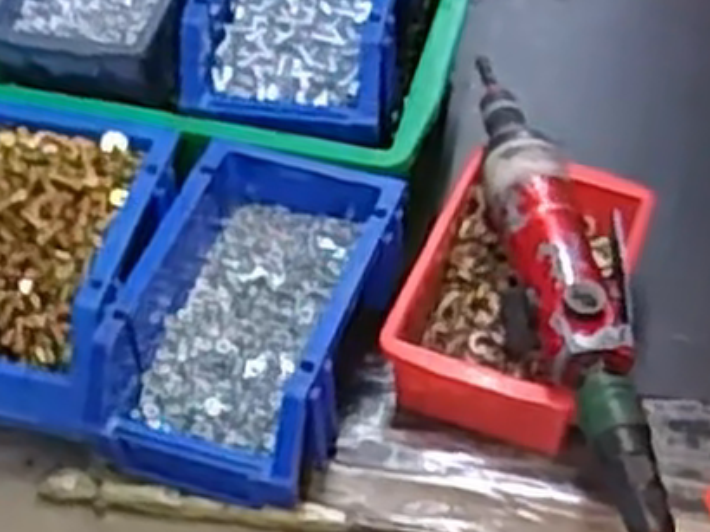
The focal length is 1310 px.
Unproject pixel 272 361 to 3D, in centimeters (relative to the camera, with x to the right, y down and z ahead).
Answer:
(-3.8, 4.4, 61.5)

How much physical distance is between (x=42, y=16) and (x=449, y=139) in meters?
0.240

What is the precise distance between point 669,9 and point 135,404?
42.2cm

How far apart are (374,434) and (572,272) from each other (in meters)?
0.127

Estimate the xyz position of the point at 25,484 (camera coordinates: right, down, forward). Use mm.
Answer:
(-152, 101, 620)

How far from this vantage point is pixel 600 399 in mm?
540

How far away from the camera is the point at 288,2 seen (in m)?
0.702

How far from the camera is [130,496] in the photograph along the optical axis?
0.603m

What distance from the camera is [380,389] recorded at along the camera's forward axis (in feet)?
2.120

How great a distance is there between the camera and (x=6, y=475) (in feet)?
2.045

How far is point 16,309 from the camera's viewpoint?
618 millimetres

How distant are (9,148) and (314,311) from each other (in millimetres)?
168

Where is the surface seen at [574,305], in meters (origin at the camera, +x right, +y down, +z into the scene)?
(0.095, 0.017, 0.563)

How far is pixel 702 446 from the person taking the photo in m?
0.617

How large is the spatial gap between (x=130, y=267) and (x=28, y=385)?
70mm

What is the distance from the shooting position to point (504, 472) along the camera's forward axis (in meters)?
0.612

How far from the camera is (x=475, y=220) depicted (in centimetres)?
66.7

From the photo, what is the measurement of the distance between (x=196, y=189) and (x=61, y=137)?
2.93 inches
